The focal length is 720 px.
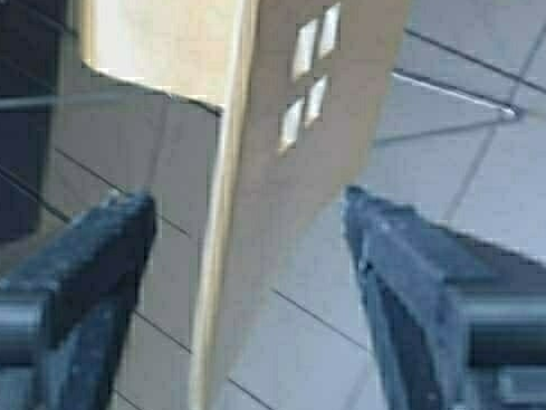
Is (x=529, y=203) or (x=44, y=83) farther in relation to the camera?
(x=44, y=83)

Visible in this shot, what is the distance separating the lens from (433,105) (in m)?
1.126

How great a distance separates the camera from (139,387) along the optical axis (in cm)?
174.6

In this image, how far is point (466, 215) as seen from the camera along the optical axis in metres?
1.168

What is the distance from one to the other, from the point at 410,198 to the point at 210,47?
0.557 m

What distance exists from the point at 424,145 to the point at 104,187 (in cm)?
72.8

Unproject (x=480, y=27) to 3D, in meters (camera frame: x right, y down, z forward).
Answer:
(0.305, -0.261, 1.039)

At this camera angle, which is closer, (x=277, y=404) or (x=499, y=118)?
(x=499, y=118)

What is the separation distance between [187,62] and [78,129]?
80.3 centimetres

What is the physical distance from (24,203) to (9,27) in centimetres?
43.9

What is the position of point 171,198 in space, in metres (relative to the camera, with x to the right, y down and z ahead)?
(-0.209, -0.014, 1.476)

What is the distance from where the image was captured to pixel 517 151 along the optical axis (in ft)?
3.541

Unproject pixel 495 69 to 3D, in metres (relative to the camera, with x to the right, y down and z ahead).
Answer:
(0.328, -0.200, 1.049)

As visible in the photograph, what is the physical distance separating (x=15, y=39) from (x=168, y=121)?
0.385m

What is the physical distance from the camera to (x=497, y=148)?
109.4 cm

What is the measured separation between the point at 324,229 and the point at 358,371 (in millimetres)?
296

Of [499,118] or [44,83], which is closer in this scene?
[499,118]

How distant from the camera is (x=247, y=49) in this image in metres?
0.255

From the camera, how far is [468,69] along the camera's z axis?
1.071 m

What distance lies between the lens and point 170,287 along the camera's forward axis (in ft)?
5.176

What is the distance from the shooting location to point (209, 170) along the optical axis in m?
1.409
